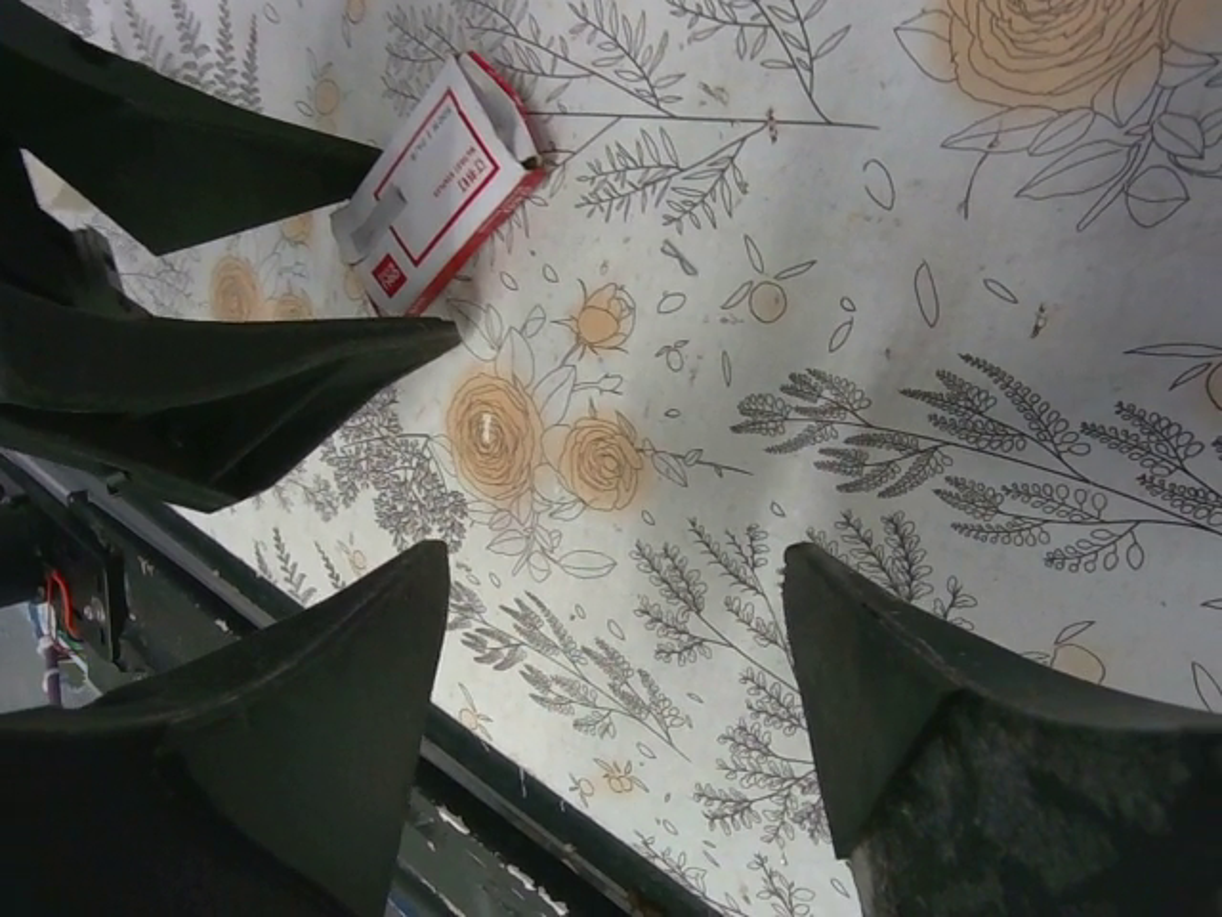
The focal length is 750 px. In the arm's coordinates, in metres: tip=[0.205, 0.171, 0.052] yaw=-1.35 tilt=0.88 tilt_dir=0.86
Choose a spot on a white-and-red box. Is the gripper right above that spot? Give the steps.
White-and-red box: pixel (461, 163)
Where the gripper would land: (727, 510)
Gap right in the image ~ -0.073 m
Gap up in the image ~ 0.088 m
Image right, in the arm's axes = (cos(yaw), sin(yaw)) = (cos(-1.35), sin(-1.35)) = (0.219, -0.976)
Image up, in the arm's axes = (-sin(yaw), cos(yaw)) = (0.976, 0.219)
Move = gap right * image right + gap up * image up = -0.073 * (0.219, -0.976) + 0.088 * (0.976, 0.219) = (0.070, 0.091) m
Goal = tip + move = (0.205, 0.171) + (0.070, 0.091) = (0.275, 0.262) m
Length of the move = sqrt(0.070**2 + 0.091**2) = 0.115 m
Lined up (within 0.02 m)? 0.115 >= 0.02, so no
